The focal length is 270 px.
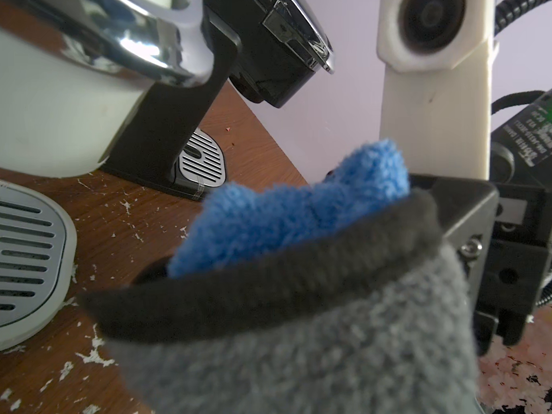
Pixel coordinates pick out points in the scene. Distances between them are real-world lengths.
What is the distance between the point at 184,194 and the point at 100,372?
192 millimetres

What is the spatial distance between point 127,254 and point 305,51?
24.9cm

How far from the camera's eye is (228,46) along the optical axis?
0.232 meters

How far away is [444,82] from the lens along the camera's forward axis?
10.3 cm

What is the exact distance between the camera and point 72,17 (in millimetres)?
71

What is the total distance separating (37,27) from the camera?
72mm

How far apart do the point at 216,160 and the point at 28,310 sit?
0.253m

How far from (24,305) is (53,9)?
19.5 centimetres

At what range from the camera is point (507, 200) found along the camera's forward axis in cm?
10.3

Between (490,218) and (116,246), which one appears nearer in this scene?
(490,218)

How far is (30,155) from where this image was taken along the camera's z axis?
9.9cm

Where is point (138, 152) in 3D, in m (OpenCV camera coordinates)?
(-0.142, -0.053, 0.295)

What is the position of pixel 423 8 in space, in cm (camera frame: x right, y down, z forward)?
(5.4, -6.7, 9.5)

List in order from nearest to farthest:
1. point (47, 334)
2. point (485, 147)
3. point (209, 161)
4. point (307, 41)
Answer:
1. point (485, 147)
2. point (47, 334)
3. point (307, 41)
4. point (209, 161)

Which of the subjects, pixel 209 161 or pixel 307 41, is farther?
pixel 209 161

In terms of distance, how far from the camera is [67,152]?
0.104 m

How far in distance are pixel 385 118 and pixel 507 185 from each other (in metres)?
0.057

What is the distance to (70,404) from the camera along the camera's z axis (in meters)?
0.193

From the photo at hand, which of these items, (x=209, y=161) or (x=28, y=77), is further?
(x=209, y=161)

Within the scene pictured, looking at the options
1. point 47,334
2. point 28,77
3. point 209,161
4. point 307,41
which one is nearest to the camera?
point 28,77

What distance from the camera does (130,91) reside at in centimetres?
10.0

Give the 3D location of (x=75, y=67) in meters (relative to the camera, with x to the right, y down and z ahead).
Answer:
(-0.057, -0.037, 0.083)

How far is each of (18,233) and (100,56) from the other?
7.61 inches
